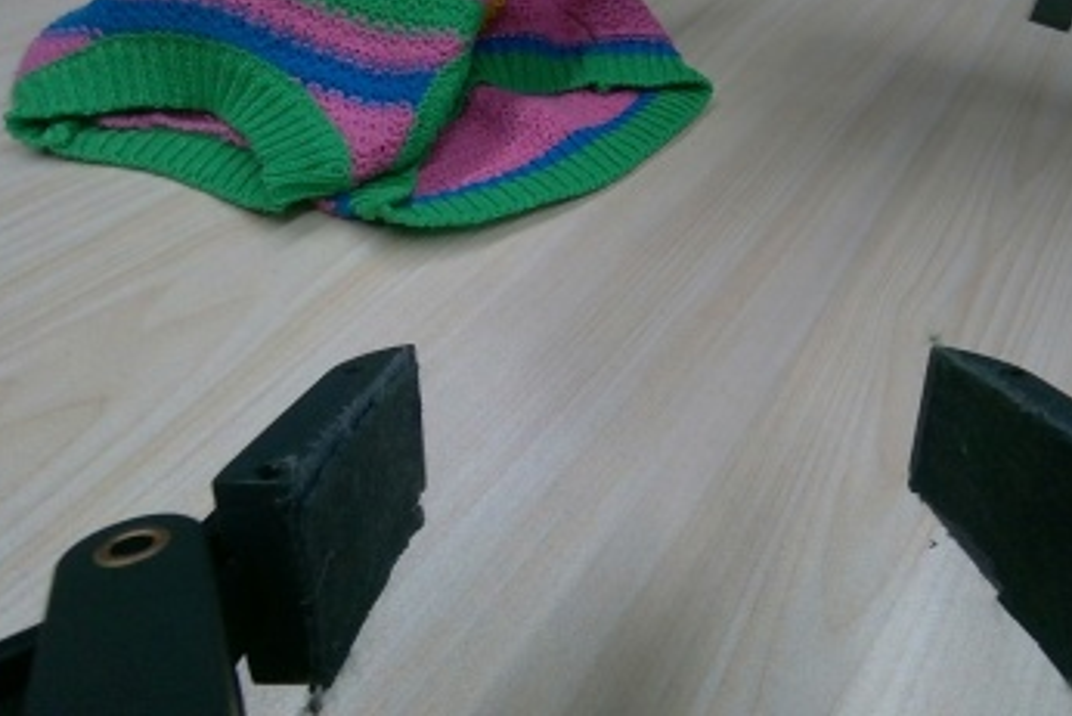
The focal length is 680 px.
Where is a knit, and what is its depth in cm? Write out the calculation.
Location: (407, 97)
Edge pixels: (13, 99), (707, 99)
Span in the image = 707 - 13 = 694 px
Physical span ~ 23.3 cm
Depth = focal length * physical span / span in the image = 680 * 23.3 / 694 = 22.8 cm
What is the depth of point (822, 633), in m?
0.14
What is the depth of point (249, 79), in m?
0.21
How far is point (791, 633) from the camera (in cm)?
14.3
